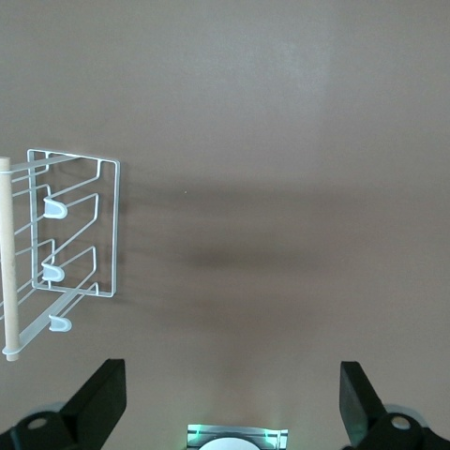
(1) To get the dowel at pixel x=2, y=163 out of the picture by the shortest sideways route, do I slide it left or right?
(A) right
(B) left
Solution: B
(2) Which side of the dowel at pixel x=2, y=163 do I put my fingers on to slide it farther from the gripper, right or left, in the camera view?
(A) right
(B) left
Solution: A
